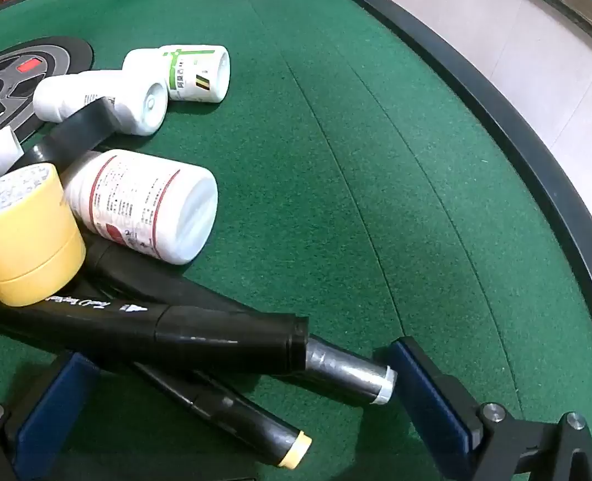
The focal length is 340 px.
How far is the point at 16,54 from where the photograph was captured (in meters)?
0.21

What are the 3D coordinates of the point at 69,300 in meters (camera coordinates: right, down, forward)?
(-0.070, 0.019, 0.089)

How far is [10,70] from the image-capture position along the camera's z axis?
19.5 centimetres

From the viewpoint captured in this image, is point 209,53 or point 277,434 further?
point 209,53

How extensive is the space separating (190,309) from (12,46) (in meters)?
0.38

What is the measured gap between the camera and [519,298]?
0.457 feet

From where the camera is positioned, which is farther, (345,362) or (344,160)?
(344,160)

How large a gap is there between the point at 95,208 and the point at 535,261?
0.691 ft

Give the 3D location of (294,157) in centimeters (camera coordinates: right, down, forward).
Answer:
(0.0, -4.1, 16.5)

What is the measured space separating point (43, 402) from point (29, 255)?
44 mm

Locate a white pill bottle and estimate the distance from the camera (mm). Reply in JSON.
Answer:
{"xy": [145, 203], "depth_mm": 104}

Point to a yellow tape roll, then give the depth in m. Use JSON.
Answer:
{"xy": [24, 236], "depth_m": 0.074}

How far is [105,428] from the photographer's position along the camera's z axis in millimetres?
88

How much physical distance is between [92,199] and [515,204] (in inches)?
8.56

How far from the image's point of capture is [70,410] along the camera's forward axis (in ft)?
0.24

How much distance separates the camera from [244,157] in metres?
0.16

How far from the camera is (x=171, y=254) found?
0.354 feet

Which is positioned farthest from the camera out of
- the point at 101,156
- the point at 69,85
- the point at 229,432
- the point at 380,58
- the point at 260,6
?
the point at 260,6

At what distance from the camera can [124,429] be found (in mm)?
89
